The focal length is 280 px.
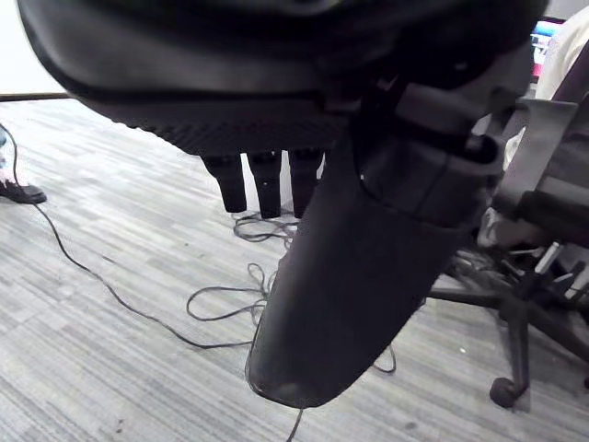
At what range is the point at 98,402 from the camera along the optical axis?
609 mm

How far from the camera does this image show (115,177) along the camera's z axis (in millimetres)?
1504

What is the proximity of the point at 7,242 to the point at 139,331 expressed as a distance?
64.4cm

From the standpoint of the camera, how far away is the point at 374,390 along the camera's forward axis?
76.0 centimetres

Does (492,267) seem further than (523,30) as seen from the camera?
Yes

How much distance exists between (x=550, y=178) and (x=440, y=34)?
0.752 meters

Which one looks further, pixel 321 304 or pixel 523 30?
pixel 321 304

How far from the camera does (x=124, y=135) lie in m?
2.068

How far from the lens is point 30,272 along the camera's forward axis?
869 millimetres

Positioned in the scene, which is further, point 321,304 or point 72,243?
point 72,243

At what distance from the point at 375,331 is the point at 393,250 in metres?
0.024

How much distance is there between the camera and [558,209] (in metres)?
0.587

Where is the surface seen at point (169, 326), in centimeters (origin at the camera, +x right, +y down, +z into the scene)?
(-40.0, 27.3, 81.3)

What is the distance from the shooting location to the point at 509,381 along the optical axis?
780 mm

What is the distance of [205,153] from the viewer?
8.2 cm

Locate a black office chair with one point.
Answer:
(534,304)

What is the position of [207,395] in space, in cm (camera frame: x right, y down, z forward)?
(-24.0, 39.1, 67.2)

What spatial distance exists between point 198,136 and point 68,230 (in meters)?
1.313
